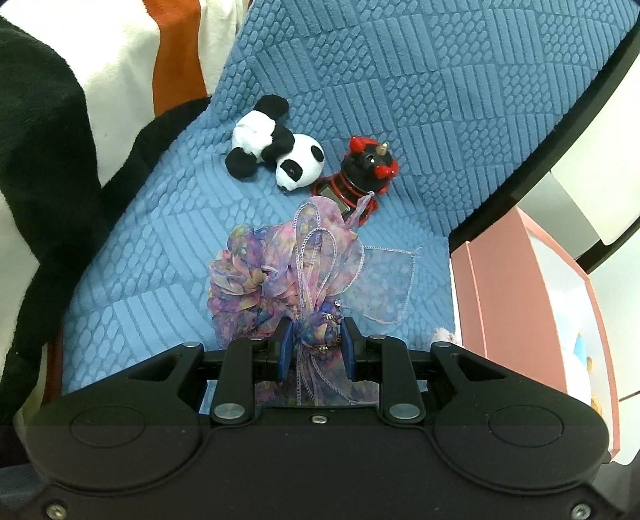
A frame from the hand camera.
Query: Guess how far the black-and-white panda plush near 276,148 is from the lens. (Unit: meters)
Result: 0.307 m.
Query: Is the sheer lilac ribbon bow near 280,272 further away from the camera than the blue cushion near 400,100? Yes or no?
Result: No.
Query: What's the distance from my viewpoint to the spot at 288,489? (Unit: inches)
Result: 1.6 in.
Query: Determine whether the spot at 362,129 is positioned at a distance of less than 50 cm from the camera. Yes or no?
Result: Yes.
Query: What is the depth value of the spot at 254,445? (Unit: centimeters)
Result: 5.0 cm.
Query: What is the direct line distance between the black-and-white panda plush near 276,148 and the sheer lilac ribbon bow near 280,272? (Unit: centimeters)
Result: 21.2 cm.
